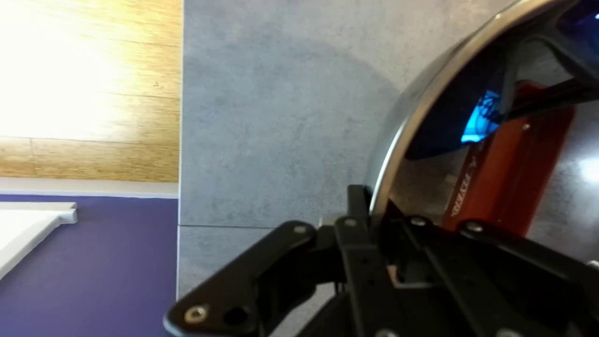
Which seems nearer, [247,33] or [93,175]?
[247,33]

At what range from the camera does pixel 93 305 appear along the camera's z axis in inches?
21.47

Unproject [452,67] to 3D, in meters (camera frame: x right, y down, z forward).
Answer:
(0.055, -0.038, 0.126)

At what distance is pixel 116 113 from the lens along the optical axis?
0.948 metres

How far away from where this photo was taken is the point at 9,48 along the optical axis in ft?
2.823

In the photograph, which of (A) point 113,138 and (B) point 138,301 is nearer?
(B) point 138,301

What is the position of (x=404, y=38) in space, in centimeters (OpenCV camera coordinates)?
(8.1, -10.4, 27.0)

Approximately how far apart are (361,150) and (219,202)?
0.127 m

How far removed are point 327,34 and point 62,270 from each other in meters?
0.637

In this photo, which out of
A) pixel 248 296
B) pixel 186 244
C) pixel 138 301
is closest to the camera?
pixel 248 296

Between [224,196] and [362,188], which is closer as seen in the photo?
[362,188]

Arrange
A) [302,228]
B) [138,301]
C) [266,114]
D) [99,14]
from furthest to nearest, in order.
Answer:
[99,14], [138,301], [266,114], [302,228]

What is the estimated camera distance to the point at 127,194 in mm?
935

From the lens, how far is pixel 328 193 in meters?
0.300

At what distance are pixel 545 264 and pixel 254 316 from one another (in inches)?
3.36

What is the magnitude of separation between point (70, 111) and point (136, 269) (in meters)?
0.545

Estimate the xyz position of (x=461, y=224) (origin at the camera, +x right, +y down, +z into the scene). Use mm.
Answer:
(57, 20, 123)

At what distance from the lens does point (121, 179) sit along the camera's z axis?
3.309 ft

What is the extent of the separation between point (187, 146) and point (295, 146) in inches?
3.31

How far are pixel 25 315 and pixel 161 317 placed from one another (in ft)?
0.635

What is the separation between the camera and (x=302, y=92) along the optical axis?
0.268m

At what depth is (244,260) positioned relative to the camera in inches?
4.12

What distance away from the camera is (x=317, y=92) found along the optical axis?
270 mm
